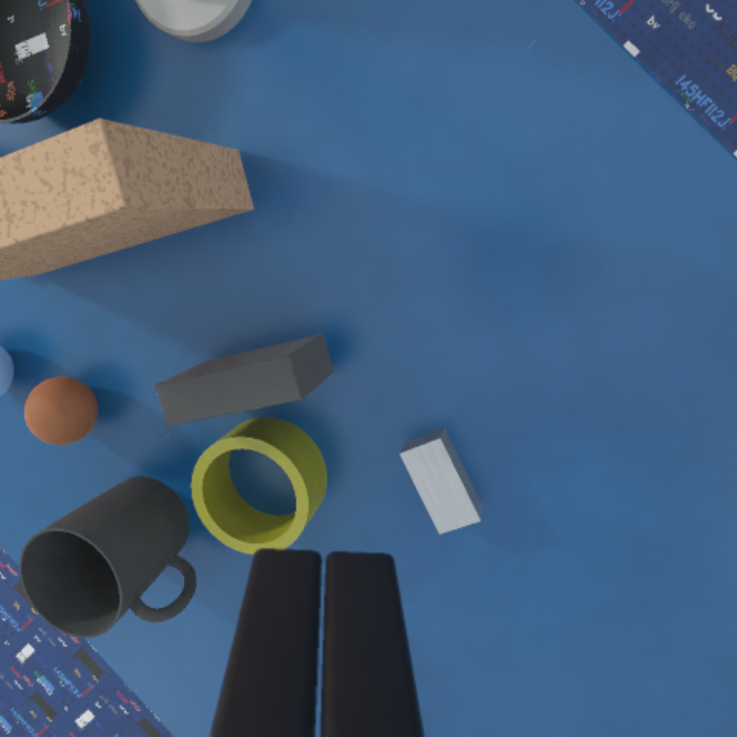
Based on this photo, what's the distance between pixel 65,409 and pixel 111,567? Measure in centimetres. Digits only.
13.3
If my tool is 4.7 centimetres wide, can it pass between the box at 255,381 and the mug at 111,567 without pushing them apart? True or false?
True
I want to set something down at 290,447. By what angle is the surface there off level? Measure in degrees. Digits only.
89
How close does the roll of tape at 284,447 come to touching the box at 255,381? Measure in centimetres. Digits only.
2.3
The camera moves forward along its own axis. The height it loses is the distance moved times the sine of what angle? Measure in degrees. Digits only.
72
